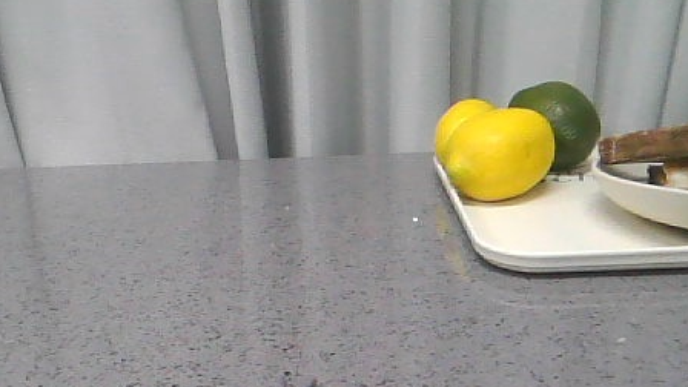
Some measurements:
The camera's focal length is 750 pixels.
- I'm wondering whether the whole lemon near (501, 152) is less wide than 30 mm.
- No
